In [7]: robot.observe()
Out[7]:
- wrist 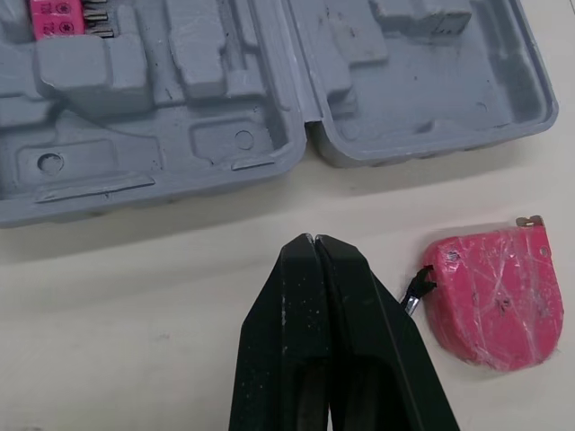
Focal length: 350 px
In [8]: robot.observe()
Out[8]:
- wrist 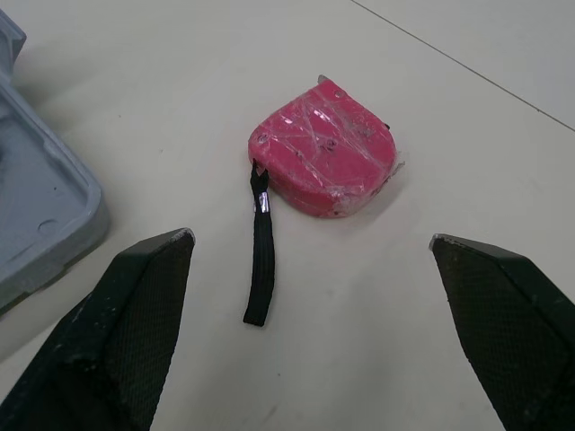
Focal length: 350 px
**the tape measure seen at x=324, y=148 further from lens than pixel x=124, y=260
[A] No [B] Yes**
[B]

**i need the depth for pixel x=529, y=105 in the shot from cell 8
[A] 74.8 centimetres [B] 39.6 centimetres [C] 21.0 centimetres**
[C]

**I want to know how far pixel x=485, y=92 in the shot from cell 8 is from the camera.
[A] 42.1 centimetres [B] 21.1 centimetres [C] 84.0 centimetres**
[B]

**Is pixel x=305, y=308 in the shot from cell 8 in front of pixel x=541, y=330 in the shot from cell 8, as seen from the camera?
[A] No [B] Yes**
[A]

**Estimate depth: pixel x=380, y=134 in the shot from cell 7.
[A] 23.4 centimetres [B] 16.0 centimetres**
[B]

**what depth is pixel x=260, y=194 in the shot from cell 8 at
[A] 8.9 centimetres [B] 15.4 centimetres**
[B]

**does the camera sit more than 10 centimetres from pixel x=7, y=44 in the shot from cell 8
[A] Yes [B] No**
[A]

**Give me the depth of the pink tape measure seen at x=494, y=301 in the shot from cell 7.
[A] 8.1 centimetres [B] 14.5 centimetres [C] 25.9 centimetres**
[B]

